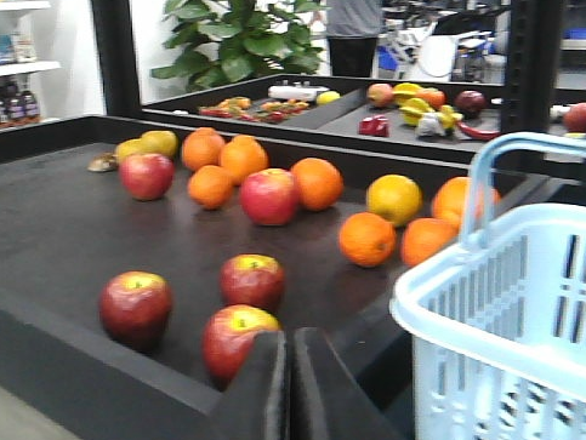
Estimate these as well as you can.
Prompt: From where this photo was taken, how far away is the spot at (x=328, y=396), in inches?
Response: Estimated at 3.5 inches.

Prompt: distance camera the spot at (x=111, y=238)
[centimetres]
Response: Estimated at 95.6 centimetres.

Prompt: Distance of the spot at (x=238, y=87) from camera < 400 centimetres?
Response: yes

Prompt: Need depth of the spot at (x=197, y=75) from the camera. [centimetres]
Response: 313.4 centimetres or so.

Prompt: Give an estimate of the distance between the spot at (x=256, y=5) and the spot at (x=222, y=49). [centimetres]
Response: Best guess: 33.0 centimetres.

